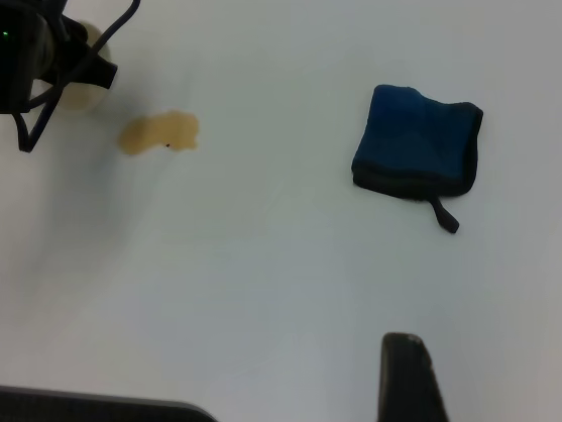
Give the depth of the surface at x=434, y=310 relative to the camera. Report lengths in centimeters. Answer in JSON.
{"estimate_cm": 48.2}
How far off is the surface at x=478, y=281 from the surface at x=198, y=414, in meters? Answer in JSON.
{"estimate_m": 0.241}
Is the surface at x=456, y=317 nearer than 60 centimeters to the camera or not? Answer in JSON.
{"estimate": true}
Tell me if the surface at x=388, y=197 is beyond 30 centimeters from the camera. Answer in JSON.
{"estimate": true}
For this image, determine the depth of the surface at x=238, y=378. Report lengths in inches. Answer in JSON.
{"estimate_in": 18.3}
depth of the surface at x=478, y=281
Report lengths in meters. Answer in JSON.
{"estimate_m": 0.493}
